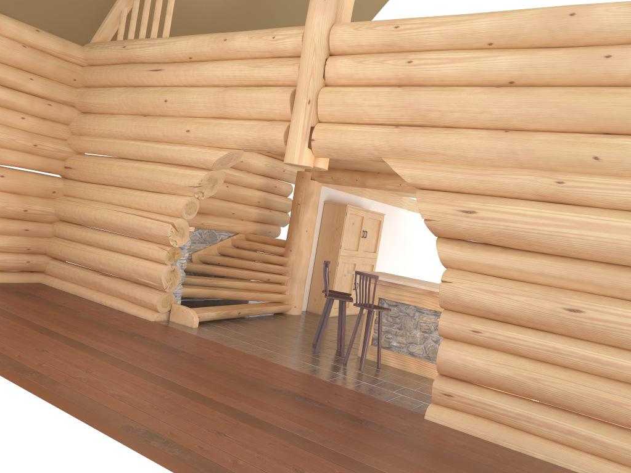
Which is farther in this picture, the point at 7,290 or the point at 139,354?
the point at 7,290

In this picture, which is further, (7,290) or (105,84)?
(105,84)

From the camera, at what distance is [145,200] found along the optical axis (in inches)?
348

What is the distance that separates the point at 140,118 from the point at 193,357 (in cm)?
434

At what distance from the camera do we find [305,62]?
23.2ft

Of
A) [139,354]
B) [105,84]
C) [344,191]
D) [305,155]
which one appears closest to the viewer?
[139,354]

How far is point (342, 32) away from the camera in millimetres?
6946

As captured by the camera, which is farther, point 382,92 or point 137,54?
point 137,54

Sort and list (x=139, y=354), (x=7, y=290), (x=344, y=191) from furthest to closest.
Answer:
1. (x=344, y=191)
2. (x=7, y=290)
3. (x=139, y=354)

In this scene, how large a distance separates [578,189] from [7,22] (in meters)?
8.80

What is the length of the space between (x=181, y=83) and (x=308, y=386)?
517 centimetres

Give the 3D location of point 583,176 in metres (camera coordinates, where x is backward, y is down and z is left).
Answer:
(-5.35, -0.58, -2.62)

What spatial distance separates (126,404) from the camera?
4.88 metres

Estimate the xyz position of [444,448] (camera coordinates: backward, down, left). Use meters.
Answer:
(-5.10, 1.97, -1.20)

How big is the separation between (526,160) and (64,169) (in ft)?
26.8

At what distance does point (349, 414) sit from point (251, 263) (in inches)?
226

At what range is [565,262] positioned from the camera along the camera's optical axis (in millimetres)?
5421

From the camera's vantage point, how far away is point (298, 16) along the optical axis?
12.3 m

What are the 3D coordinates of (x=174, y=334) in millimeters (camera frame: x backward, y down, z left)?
(-7761, 1391, 1995)

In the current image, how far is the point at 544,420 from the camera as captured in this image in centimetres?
531

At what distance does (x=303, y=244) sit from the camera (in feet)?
36.5

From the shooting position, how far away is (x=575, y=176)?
5.38m

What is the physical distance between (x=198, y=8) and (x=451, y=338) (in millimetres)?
8277
